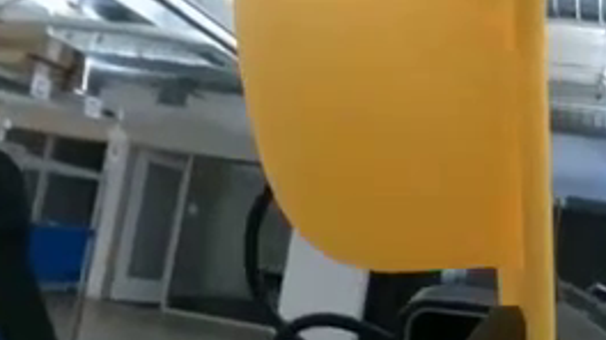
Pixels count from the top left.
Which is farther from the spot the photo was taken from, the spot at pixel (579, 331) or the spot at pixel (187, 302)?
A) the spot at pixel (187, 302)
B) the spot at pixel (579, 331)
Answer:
A)
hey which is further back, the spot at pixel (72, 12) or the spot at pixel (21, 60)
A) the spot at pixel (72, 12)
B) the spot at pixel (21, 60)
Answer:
A)
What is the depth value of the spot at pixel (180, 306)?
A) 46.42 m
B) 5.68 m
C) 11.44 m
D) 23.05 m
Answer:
B)
